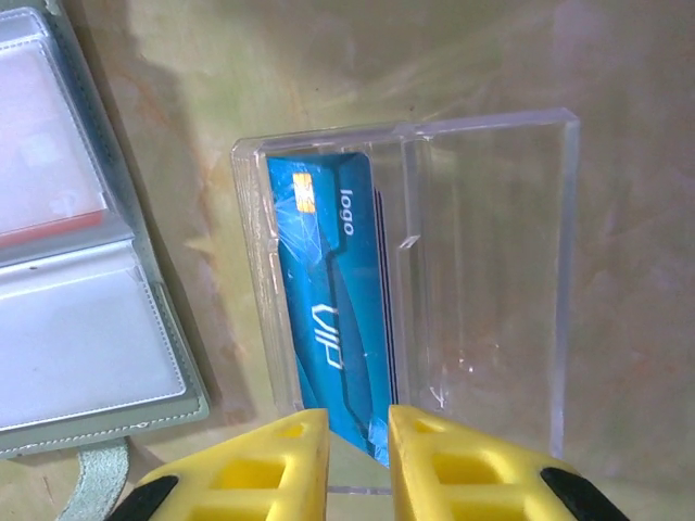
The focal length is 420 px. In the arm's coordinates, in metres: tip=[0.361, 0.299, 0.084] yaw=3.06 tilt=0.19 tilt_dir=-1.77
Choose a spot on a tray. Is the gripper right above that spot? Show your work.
Tray: pixel (488, 271)
Spot straight below the gripper: (355, 367)
Gap right in the picture ≈ 0.051 m
Gap up in the picture ≈ 0.015 m
Picture right, in the arm's axes = (cos(yaw), sin(yaw)) = (cos(3.06), sin(3.06)) = (-0.997, 0.082)
Picture up, in the arm's axes = (-sin(yaw), cos(yaw)) = (-0.082, -0.997)
Move = gap right * picture right + gap up * picture up = 0.051 * (-0.997, 0.082) + 0.015 * (-0.082, -0.997) = (-0.052, -0.011) m
New position = tip + move = (0.361, 0.299) + (-0.052, -0.011) = (0.309, 0.288) m
Distance to move = sqrt((-0.052)^2 + (-0.011)^2) = 0.053 m
Lined up (within 0.02 m)? 0.053 >= 0.02, so no
